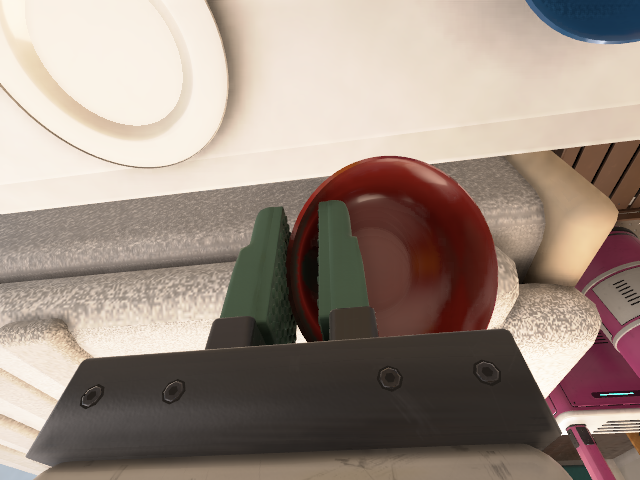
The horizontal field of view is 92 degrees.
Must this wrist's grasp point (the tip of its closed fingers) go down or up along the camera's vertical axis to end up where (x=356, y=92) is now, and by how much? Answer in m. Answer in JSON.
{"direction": "up", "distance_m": 0.101}

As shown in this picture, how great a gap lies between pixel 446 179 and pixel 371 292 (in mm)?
60

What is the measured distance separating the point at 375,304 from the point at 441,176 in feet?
0.21

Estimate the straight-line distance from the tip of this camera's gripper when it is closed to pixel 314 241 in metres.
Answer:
0.006

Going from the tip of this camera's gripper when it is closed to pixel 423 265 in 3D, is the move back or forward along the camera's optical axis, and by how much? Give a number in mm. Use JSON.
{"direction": "forward", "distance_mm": 22}

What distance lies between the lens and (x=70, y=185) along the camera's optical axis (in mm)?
265

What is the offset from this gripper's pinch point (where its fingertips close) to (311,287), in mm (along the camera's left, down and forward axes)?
(-1, 21, 4)

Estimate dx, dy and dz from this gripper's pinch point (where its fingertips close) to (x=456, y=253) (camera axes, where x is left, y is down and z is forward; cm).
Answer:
(-7.0, 0.7, 1.6)

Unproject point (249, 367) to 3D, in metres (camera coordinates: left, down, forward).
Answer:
(0.015, 0.026, 0.064)

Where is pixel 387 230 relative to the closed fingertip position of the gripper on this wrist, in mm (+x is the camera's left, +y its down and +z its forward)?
(-38, -4, 20)

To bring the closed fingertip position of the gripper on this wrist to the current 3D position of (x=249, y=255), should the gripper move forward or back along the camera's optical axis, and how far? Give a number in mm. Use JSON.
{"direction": "back", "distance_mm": 32}

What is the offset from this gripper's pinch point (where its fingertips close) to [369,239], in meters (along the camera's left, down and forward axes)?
(-0.029, 0.000, 0.018)

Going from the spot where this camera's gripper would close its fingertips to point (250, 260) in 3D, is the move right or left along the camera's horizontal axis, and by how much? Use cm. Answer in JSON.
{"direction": "left", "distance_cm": 1.7}

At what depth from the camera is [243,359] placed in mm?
66

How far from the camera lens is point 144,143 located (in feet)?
0.74

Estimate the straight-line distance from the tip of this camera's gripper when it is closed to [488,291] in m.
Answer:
0.08

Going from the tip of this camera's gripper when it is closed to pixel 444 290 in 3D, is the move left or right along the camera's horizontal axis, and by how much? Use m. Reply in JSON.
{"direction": "right", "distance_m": 0.065}

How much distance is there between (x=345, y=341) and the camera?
0.217ft

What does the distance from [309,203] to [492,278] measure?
0.09m

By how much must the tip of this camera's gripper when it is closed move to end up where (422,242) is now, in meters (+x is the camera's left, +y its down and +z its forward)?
(-0.055, 0.001, 0.021)
